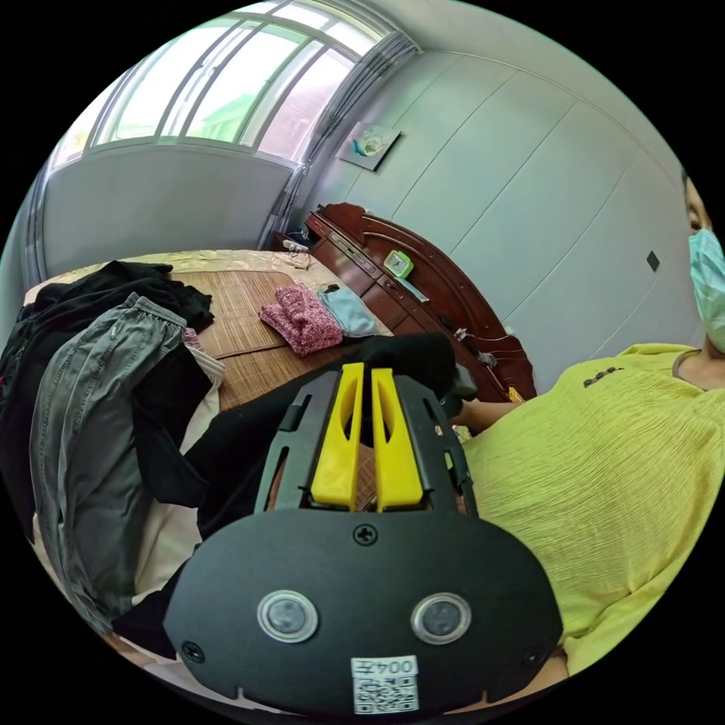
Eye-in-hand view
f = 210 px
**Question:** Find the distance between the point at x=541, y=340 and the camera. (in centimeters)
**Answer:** Around 119.1 cm.

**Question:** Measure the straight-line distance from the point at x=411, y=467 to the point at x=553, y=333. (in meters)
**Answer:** Around 1.712 m.

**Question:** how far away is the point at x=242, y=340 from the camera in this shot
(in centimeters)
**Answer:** Around 86.9 cm.

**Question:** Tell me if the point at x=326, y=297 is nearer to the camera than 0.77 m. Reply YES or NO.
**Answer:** NO.

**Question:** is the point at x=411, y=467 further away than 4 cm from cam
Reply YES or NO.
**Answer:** YES.

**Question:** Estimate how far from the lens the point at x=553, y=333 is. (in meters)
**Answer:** Around 1.134 m.

